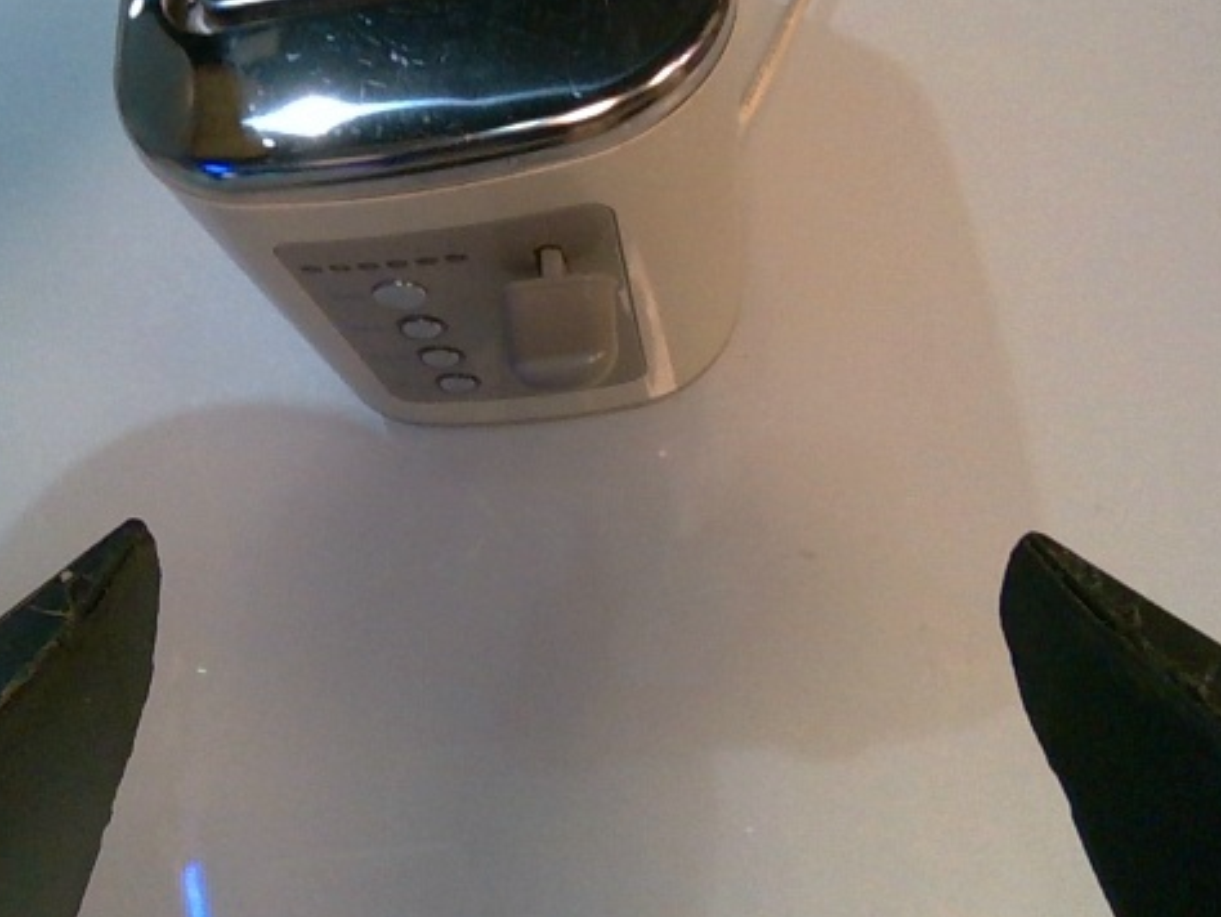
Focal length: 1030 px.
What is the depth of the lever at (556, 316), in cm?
26.7
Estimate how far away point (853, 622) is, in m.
0.33
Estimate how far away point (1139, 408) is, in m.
0.34
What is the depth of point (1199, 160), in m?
0.38
